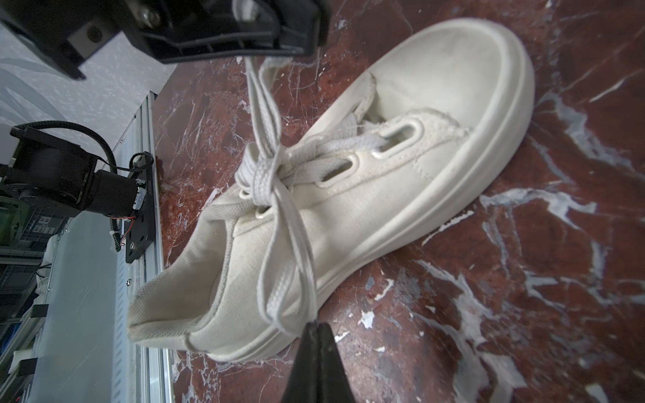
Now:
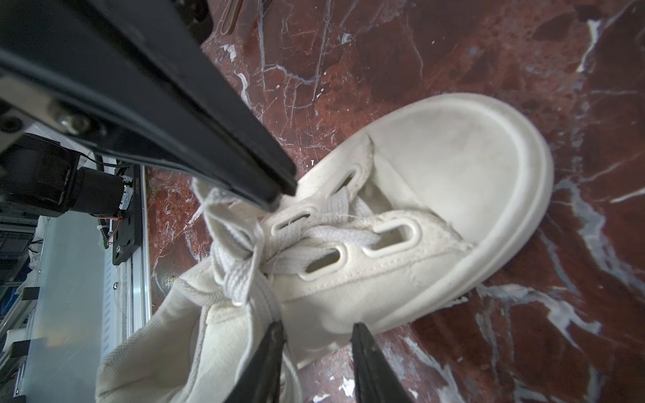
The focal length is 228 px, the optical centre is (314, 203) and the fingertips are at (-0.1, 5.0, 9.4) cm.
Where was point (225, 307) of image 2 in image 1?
[250, 221]
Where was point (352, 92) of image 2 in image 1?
[351, 65]
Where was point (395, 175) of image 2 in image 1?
[395, 93]
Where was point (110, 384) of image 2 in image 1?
[140, 315]
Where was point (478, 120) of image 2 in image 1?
[462, 30]
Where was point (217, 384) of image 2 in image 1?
[245, 291]
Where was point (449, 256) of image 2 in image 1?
[450, 143]
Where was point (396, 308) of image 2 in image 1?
[407, 203]
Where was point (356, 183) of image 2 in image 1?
[362, 108]
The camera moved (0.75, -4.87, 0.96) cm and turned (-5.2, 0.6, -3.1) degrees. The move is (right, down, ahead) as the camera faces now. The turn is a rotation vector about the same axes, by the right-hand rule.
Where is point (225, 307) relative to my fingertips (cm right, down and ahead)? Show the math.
Match in image 1: (250, 221)
Lens distortion: small
Corrected for the turn = (250, 221) rotated by (5.2, -0.6, 3.1) degrees = (247, 197)
Parallax in y = 197 − 307 = -110 px
Pixels from centre = 197 − 203 = -6 px
Depth = (focal length × move down − pixels from centre × move ahead) / parallax = (228 × (-4.87) − (-6) × 0.96) / (-110) = (-1110.36 − (-5.76)) / (-110) = -1104.6 / (-110) = 10.0 cm
Right of the camera ≈ -3.9 cm
Down from the camera ≈ 4.3 cm
From the fingertips = (right, down, depth) − fingertips = (-3.9, 4.3, 10.0) − (-0.1, 5.0, 9.4) = (-3.8, -0.7, 0.6) cm
Between the fingers? maybe
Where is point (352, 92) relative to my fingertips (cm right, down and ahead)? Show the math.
Match in image 1: (351, 65)
Lens distortion: small
Corrected for the turn = (351, 65) rotated by (5.2, -0.6, 3.1) degrees = (359, 38)
Parallax in y = 38 − 92 = -54 px
Pixels from centre = 38 − 203 = -165 px
Depth = (focal length × move down − pixels from centre × move ahead) / parallax = (228 × (-4.87) − (-165) × 0.96) / (-54) = (-1110.36 − (-158.4)) / (-54) = -951.96 / (-54) = 17.6 cm
Right of the camera ≈ 3.0 cm
Down from the camera ≈ -8.0 cm
From the fingertips = (right, down, depth) − fingertips = (3.0, -8.0, 17.6) − (-0.1, 5.0, 9.4) = (3.1, -13.0, 8.2) cm
Between the fingers? no
